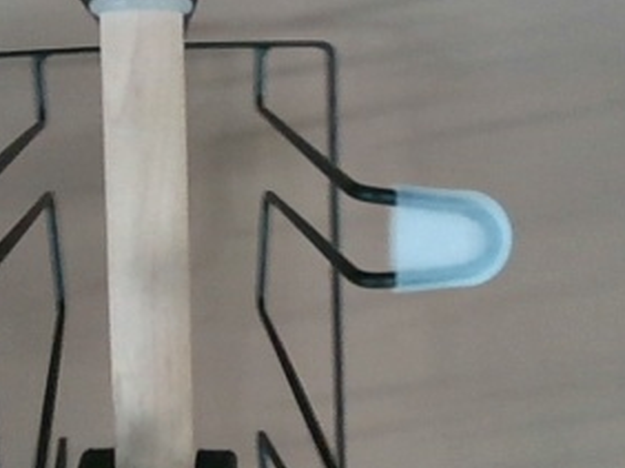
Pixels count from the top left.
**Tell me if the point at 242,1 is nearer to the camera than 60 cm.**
yes

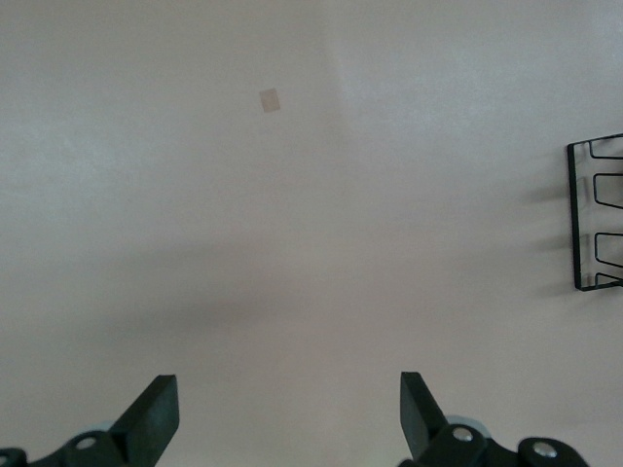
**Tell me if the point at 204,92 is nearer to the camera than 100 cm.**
yes

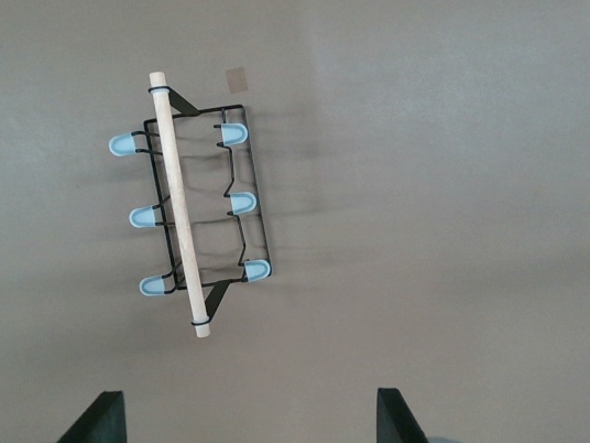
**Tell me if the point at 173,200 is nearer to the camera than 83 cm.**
yes

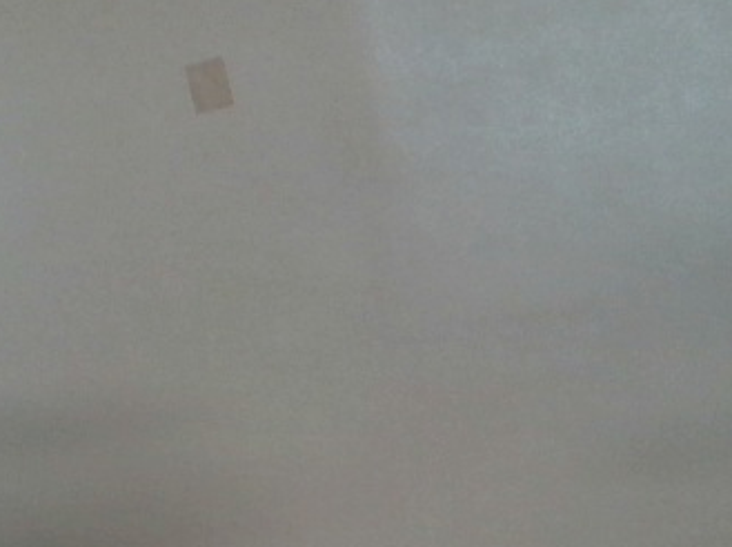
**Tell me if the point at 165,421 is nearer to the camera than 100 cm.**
yes

